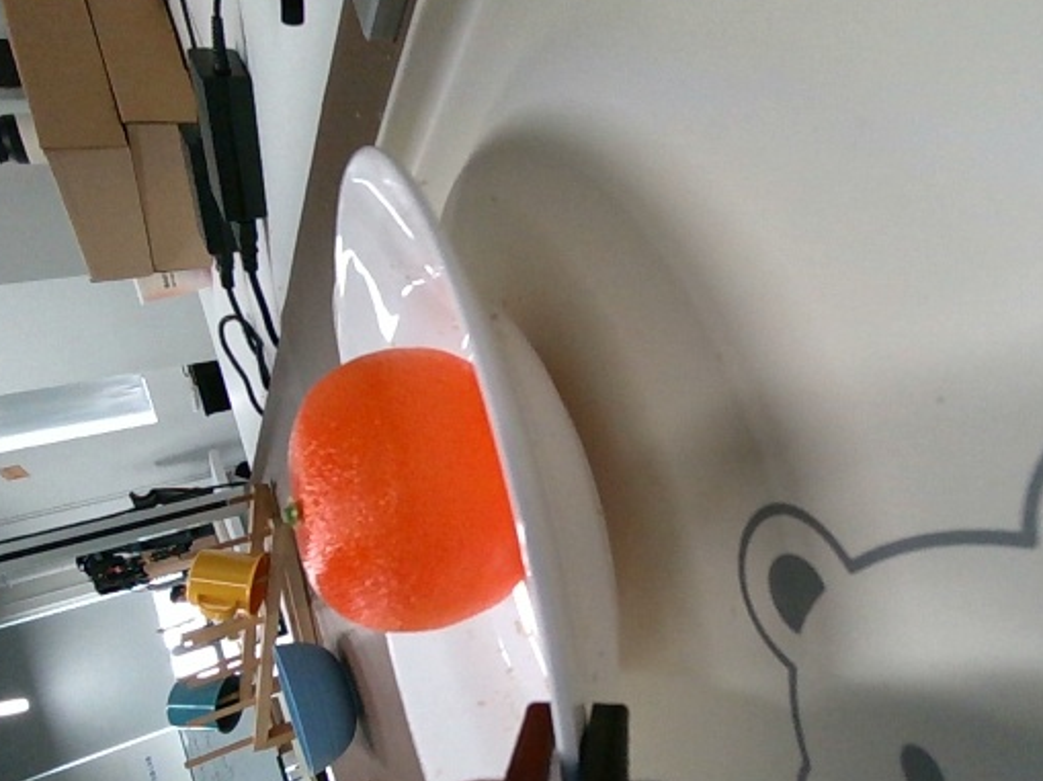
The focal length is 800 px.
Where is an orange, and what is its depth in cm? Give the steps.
Pixel: (408, 548)
Opposite edges: (367, 356), (427, 628)
Apparent size = sqrt((427 - 367)**2 + (628 - 356)**2) = 279 px
Real size ~ 6.9 cm
Distance from the camera = focal length * real size / apparent size = 800 * 6.9 / 279 = 19.8 cm
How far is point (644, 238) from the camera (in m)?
0.171
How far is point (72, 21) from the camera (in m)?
0.686
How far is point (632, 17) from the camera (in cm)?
15.6
